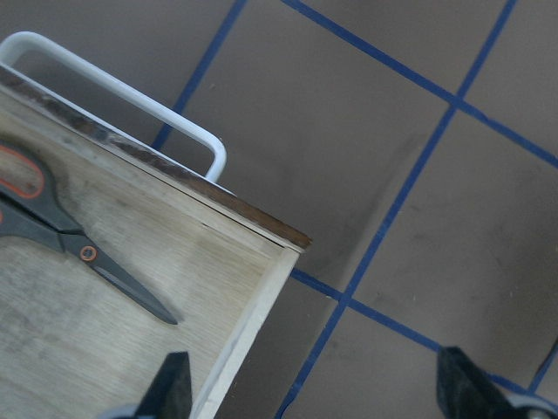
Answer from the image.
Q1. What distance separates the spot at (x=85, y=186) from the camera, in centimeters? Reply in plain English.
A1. From the lens, the spot at (x=85, y=186) is about 30.0 centimeters away.

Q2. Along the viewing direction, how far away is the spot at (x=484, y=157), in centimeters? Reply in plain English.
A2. The distance from the camera to the spot at (x=484, y=157) is 42.7 centimeters.

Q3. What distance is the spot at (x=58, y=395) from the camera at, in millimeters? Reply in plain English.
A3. The camera sees the spot at (x=58, y=395) at a depth of 281 millimeters.

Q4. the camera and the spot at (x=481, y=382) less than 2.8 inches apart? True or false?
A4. False.

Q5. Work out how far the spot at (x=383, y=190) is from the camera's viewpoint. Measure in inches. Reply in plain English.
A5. The range from the camera to the spot at (x=383, y=190) is 16.5 inches.

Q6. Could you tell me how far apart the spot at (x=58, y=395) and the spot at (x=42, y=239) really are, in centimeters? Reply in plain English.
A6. Measured in 3D, the distance from the spot at (x=58, y=395) to the spot at (x=42, y=239) is 11.0 centimeters.

